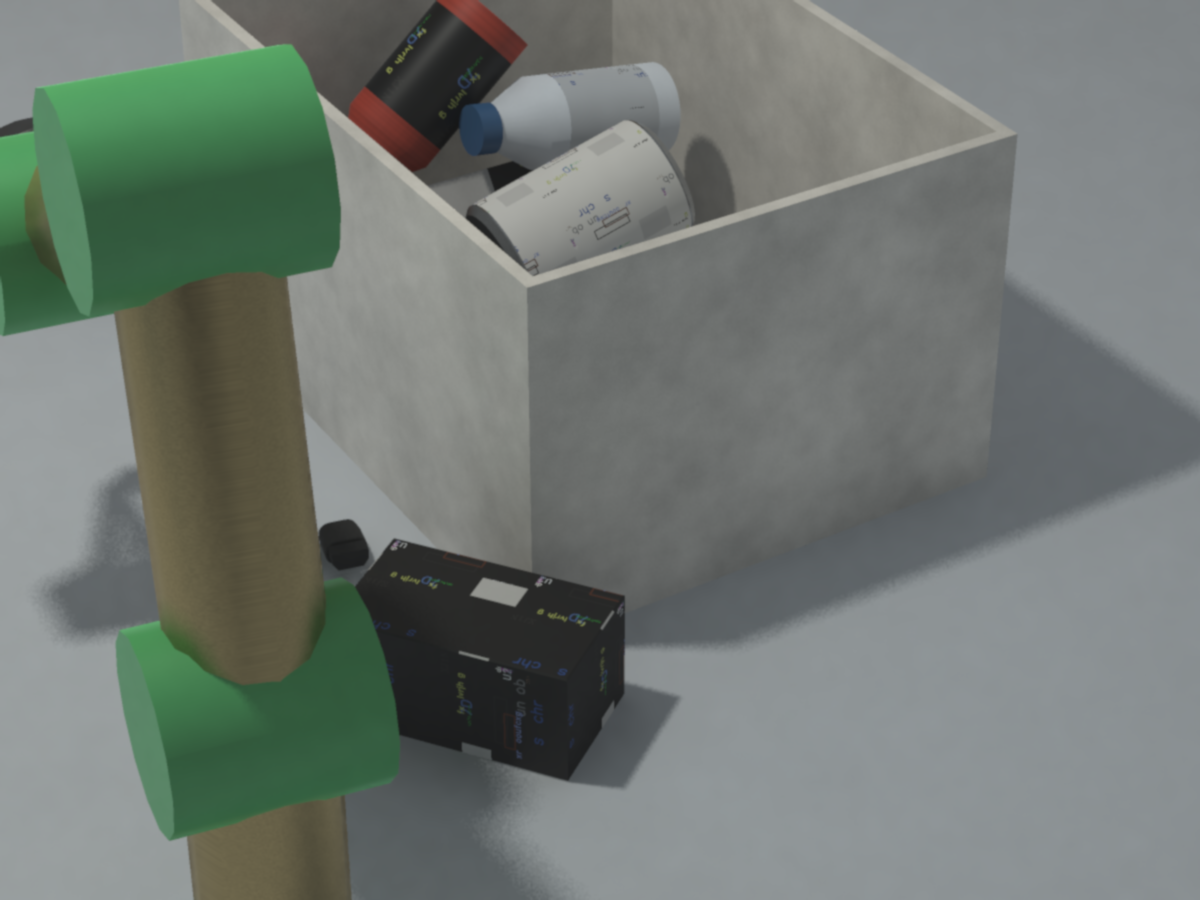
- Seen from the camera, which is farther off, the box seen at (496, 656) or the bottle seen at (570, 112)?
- the bottle
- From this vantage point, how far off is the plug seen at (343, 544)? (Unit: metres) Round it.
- 1.6 m
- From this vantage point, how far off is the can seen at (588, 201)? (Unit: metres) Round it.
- 1.6 m
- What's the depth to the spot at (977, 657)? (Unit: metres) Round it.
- 1.5 m
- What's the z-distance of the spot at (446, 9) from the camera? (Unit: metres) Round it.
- 1.7 m
